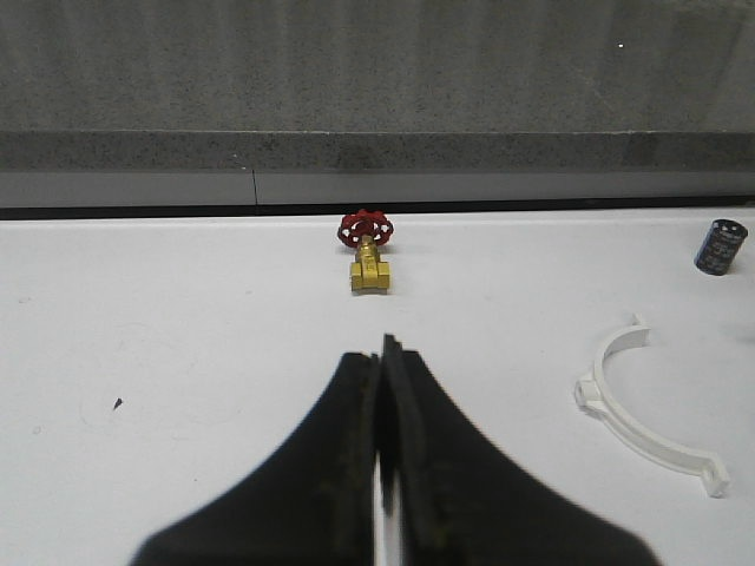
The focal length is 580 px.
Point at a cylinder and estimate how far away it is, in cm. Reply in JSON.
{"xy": [727, 235], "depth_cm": 51.4}
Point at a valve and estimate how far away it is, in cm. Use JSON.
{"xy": [366, 230], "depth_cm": 53.5}
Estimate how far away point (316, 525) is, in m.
0.06
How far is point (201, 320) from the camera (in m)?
0.48
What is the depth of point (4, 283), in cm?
50.2
